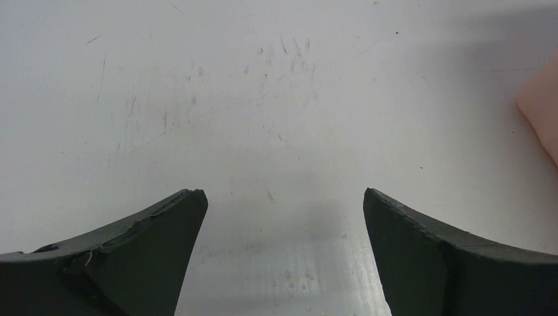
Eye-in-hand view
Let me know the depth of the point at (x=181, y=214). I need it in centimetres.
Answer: Roughly 12.5 centimetres
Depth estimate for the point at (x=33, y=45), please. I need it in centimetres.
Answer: Roughly 24.0 centimetres
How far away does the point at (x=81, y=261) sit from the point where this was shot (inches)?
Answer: Roughly 2.5 inches
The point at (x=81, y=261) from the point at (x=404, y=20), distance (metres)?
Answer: Roughly 0.282 metres
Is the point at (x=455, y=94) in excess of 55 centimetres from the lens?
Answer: Nope
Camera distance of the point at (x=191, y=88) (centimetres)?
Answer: Roughly 22.8 centimetres
